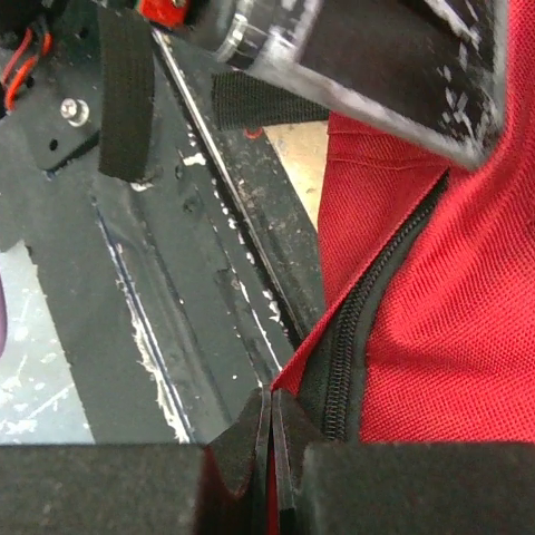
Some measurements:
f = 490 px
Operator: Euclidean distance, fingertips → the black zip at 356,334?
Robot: 32 mm
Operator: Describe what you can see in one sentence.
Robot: Dark gripper fingers are at the bottom edge, touching or near a red fabric item with a black zip, beside a scuffed dark surface with black straps and some orange wires.
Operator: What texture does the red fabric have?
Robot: A woven, mesh-like texture
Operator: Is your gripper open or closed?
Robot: Closed, or nearly so
